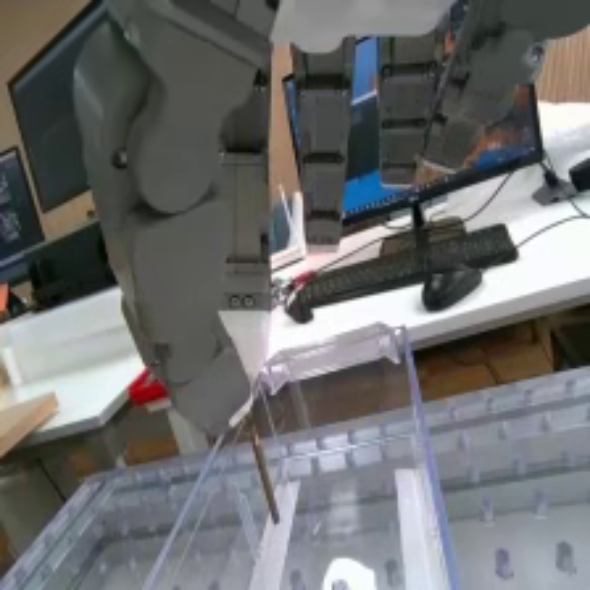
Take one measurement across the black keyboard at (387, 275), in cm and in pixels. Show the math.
Real span ≈ 42.9 cm
Endpoints: (289, 305), (508, 240)
Apparent span = sqrt((508 - 289)^2 + (305 - 240)^2) = 228 px
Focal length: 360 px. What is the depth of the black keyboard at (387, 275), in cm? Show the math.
Depth = focal length * real span / apparent span = 360 * 42.9 / 228 = 67.7 cm
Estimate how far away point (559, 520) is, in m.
0.196
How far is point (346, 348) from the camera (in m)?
0.248
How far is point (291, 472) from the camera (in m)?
0.266
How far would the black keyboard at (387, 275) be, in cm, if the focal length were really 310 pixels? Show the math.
Depth = focal length * real span / apparent span = 310 * 42.9 / 228 = 58.3 cm
